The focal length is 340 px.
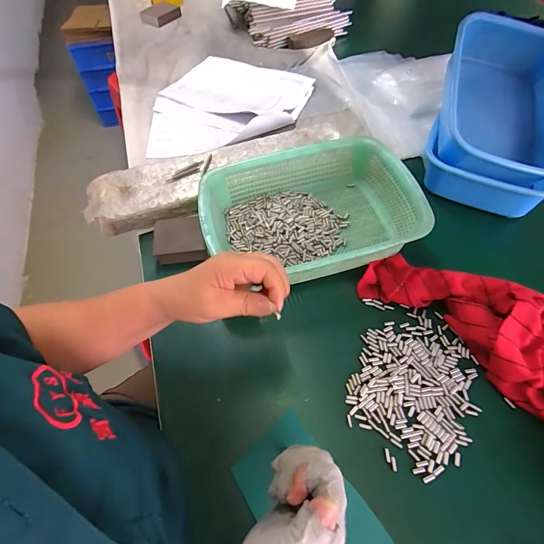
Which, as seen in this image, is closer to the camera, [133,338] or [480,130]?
[133,338]

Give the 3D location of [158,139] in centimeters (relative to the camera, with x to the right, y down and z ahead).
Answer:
(-22.5, -26.4, 67.6)

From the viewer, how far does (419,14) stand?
1.359m

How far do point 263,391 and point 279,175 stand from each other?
0.334m

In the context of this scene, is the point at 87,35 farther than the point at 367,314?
Yes

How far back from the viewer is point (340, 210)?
55.4 centimetres

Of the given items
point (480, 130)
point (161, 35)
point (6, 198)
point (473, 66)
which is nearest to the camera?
point (473, 66)

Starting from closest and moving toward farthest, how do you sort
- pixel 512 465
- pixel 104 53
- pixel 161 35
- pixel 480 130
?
1. pixel 512 465
2. pixel 480 130
3. pixel 161 35
4. pixel 104 53

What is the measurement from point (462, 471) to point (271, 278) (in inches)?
11.22

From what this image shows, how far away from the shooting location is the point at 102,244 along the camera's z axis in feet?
5.396

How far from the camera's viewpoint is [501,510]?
13.00 inches

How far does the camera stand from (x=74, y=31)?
152.2 centimetres

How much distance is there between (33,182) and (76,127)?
39.4 cm

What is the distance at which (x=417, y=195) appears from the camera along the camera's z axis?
0.462 meters

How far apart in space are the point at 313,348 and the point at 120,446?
0.258m

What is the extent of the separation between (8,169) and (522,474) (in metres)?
1.893

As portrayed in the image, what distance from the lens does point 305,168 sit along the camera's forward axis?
555 mm

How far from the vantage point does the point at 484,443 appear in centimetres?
36.8

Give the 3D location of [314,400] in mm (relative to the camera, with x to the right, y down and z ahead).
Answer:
(51, 152, 402)

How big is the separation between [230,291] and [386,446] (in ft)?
0.796

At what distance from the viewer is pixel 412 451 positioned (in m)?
0.366

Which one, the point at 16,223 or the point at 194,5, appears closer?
the point at 194,5

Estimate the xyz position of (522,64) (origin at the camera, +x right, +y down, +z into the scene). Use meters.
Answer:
(0.440, -0.364, 0.598)
